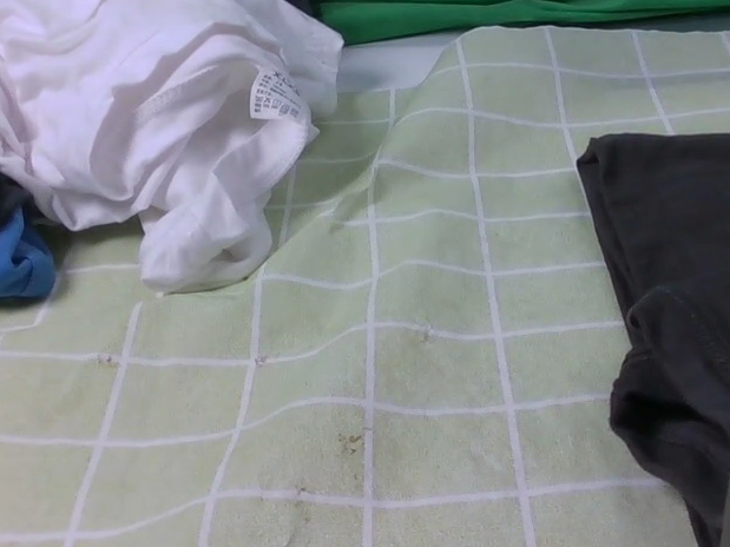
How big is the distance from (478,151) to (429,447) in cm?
19.2

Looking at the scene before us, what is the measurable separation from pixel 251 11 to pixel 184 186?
0.121 meters

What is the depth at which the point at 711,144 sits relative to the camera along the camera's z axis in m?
0.461

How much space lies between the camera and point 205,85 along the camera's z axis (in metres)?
0.456

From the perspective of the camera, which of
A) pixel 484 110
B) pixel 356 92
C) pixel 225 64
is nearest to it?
pixel 225 64

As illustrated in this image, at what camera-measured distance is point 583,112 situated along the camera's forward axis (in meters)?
0.519

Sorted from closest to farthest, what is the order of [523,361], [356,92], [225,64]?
[523,361], [225,64], [356,92]

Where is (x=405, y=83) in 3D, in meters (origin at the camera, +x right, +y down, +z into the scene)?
(0.022, -0.105, 0.583)

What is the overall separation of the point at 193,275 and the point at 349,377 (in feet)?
0.308

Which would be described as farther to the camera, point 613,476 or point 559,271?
point 559,271

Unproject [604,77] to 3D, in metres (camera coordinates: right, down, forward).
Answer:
(0.123, -0.101, 0.541)

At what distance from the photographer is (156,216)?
45.9 centimetres

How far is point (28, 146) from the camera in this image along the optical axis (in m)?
0.469

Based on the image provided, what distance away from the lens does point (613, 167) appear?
0.452 m

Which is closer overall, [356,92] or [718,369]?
[718,369]

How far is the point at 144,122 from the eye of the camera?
0.454 m

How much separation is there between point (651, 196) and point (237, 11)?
20.0 centimetres

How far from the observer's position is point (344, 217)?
45.7 centimetres

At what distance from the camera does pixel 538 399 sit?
0.357 m

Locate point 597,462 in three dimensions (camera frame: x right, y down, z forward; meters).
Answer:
(0.072, 0.059, 0.330)

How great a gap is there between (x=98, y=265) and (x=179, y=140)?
0.065m

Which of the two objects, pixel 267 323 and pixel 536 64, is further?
pixel 536 64

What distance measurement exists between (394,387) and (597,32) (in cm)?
28.7
